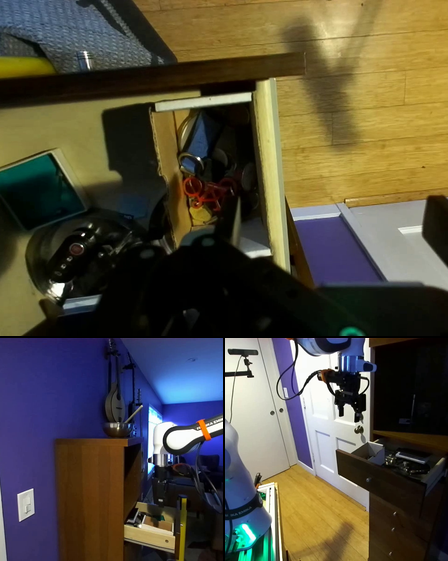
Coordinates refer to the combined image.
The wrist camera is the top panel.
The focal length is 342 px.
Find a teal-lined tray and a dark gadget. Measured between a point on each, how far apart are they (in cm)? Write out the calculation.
Teal-lined tray: pixel (38, 191), depth ≈ 36.0 cm
Dark gadget: pixel (69, 258), depth ≈ 37.5 cm
Gap in the image plane ≈ 7.7 cm
Depth gap = 37.5 - 36.0 = 1.5 cm
Total distance = √(gap in the image plane² + depth gap²) = √(7.7² + 1.5²) = 7.8 cm
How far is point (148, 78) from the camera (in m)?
0.24
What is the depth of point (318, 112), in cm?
139.0
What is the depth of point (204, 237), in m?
0.12
